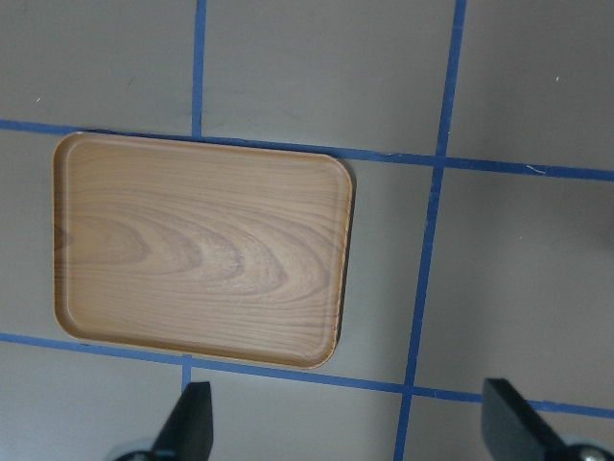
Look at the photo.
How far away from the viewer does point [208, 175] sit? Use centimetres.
45.9 cm
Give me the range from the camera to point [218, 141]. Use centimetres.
45.4 cm
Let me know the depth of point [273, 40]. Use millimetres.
432 mm
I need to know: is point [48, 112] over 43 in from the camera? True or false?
false
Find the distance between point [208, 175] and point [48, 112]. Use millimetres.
182 mm
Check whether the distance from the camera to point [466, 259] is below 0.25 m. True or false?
false
